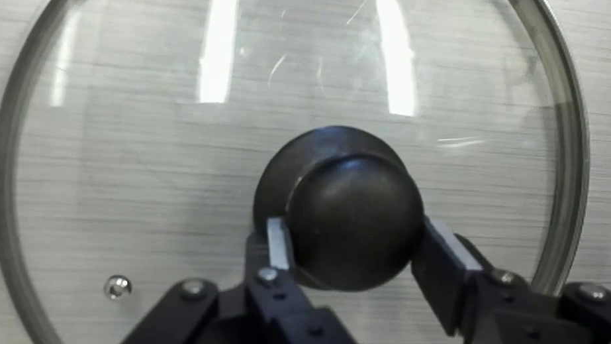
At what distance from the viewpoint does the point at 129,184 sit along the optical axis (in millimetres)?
197

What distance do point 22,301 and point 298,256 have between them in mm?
118

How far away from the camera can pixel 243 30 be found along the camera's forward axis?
0.667 feet

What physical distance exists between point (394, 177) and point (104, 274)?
0.416 feet

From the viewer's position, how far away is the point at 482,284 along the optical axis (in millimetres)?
129

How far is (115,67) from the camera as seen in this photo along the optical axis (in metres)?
0.192

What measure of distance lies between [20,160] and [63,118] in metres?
0.024

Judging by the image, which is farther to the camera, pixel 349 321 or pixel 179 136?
pixel 349 321

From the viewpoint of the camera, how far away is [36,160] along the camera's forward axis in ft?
0.616

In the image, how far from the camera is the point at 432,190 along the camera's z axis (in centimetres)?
23.1

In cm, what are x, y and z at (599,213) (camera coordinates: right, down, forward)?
(14.6, 2.1, 25.5)

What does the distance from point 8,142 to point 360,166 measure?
0.448 ft

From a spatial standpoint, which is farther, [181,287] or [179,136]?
[179,136]

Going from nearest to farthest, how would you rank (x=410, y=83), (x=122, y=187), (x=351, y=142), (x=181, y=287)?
(x=181, y=287) < (x=351, y=142) < (x=122, y=187) < (x=410, y=83)

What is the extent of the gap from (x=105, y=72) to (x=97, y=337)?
11.2 cm

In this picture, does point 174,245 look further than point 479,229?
No

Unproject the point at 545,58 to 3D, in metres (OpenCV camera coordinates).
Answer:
(0.110, -0.052, 0.237)

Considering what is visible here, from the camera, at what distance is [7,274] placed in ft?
0.602

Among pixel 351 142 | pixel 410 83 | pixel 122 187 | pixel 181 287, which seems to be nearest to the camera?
pixel 181 287

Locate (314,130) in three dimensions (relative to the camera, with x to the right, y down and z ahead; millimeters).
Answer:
(3, -15, 177)

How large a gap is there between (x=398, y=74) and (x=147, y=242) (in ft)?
0.433

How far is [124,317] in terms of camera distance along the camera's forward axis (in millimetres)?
201

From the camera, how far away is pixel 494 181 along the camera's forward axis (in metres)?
0.239
